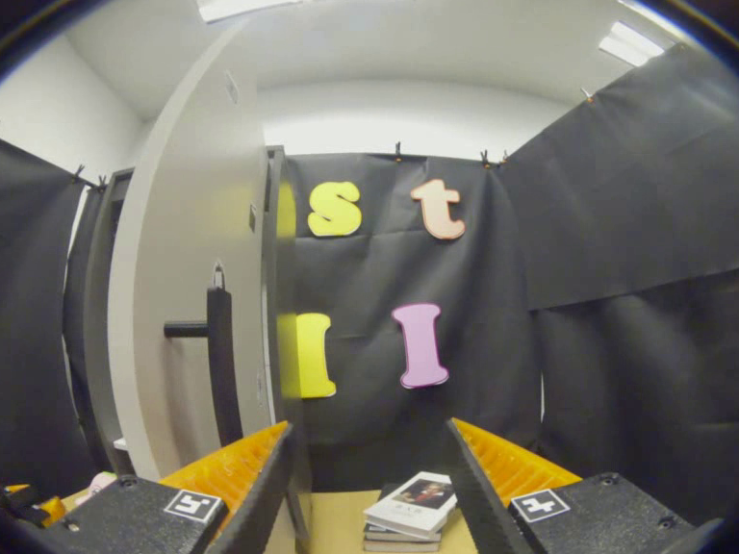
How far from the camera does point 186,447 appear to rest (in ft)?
0.392

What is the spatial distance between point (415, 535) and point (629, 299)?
0.765 meters

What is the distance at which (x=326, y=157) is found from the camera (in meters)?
0.964

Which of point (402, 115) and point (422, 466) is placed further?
point (402, 115)

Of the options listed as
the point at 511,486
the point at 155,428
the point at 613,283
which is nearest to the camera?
the point at 511,486

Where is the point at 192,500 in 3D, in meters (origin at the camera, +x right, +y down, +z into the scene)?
(-0.053, 0.073, 0.057)

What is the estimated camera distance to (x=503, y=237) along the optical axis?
3.016 ft

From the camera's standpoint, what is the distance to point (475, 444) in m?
0.110

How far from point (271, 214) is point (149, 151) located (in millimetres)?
334

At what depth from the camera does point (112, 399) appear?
355mm

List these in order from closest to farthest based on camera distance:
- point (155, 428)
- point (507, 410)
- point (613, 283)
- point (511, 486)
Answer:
1. point (511, 486)
2. point (155, 428)
3. point (613, 283)
4. point (507, 410)

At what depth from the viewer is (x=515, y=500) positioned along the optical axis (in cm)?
6.1

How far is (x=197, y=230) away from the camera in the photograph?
0.181m

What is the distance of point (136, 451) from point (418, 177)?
103.3 centimetres

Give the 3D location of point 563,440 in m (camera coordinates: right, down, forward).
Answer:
(0.566, 0.515, 0.643)

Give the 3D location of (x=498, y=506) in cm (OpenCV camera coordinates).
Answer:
(4.0, 7.8, 6.3)

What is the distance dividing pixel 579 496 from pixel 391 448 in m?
0.807

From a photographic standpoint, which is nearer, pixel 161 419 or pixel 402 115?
pixel 161 419

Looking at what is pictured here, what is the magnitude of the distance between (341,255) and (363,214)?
16.3cm

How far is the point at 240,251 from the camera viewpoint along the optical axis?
30.7 centimetres

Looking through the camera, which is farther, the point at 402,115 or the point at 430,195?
the point at 402,115

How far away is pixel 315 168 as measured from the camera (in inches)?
37.27

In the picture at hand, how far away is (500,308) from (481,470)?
0.838 meters
